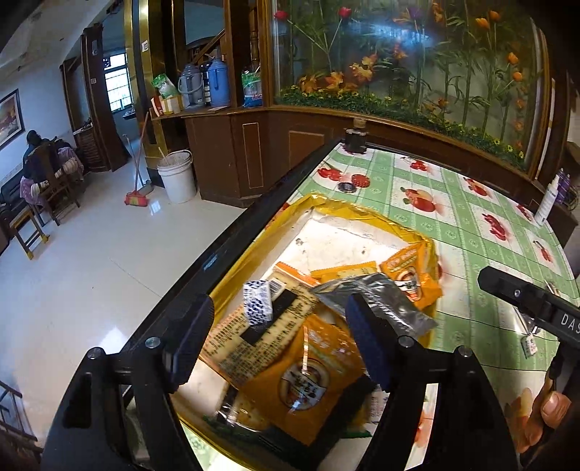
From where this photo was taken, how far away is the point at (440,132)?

Roughly 89.9 cm.

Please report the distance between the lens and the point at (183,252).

Roughly 134.9 cm.

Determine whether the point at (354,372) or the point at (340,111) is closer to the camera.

The point at (354,372).

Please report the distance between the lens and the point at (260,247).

Roughly 22.8 cm.

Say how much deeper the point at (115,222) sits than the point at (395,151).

Roughly 110.1 cm.

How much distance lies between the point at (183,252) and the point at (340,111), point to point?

Roughly 128.4 cm.

